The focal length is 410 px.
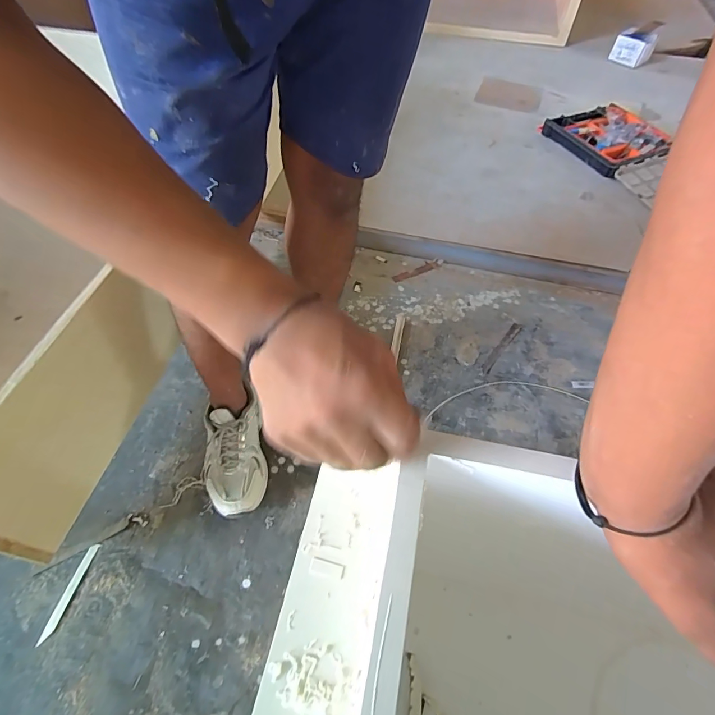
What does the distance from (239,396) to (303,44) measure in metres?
0.524

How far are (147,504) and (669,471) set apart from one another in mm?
790

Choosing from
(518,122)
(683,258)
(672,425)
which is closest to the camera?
(683,258)

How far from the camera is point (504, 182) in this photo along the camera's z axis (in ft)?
4.255

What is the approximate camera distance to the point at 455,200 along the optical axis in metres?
1.266

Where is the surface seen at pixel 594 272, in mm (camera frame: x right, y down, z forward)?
(605, -217, 1051)

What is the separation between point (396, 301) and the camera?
1.049 meters

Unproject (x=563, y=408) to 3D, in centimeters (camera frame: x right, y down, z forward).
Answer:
(44.0, 10.8, 87.9)

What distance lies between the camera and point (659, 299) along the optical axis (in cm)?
17.0

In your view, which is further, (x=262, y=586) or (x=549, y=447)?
(x=549, y=447)

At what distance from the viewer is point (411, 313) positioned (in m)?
1.024

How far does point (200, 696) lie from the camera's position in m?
0.591

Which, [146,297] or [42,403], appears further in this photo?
[146,297]

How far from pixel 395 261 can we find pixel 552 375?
49.2cm

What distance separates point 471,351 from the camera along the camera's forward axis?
95.5 centimetres

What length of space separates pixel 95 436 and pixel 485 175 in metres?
1.273

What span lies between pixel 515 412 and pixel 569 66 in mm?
1746

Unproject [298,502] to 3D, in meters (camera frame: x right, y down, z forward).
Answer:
(-0.108, 0.264, 0.753)

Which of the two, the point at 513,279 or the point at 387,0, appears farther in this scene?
the point at 513,279

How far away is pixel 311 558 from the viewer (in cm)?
29.0

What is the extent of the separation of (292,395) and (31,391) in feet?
1.612

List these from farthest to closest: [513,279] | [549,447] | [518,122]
[518,122] > [513,279] > [549,447]

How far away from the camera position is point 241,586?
673 mm
